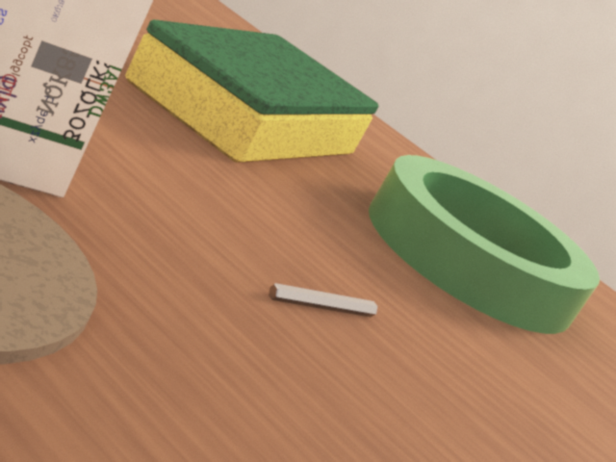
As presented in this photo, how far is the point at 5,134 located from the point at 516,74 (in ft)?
10.262

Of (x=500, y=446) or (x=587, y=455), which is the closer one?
(x=500, y=446)

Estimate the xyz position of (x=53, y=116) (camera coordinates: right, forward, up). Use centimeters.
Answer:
(-7.8, 32.8, 3.5)

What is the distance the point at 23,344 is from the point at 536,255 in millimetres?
305

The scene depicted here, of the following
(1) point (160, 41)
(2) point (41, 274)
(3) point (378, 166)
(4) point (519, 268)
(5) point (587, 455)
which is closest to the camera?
(2) point (41, 274)

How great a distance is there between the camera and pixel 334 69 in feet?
11.239

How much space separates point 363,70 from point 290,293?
3106mm

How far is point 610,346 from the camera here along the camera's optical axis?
480mm

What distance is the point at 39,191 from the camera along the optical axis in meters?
0.340

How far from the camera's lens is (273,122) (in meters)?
0.452

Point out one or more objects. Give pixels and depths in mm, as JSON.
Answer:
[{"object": "sponge", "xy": [249, 92], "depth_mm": 441}]

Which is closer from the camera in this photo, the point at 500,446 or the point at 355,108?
the point at 500,446

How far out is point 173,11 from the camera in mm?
621

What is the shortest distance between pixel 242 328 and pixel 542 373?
142 millimetres

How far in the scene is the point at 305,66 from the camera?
524 mm

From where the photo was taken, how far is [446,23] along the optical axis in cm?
332.0

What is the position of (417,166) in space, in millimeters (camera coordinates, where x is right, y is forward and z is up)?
(50, 488, 29)

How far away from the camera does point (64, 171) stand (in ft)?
1.113
